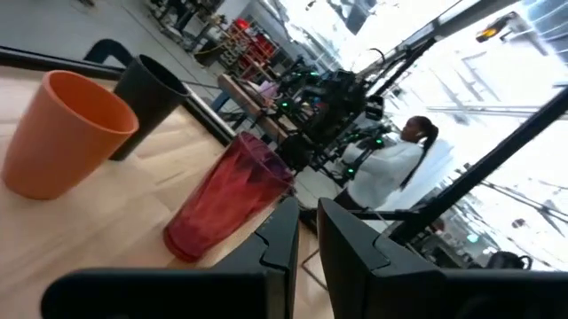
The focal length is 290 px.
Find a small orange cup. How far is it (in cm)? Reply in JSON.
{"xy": [66, 133], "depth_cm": 22.2}
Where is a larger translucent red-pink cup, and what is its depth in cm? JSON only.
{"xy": [225, 199], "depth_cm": 30.9}
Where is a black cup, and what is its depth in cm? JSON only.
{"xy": [152, 97], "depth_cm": 34.4}
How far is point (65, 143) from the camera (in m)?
0.23
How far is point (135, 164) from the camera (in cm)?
41.0
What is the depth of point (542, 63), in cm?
282.9
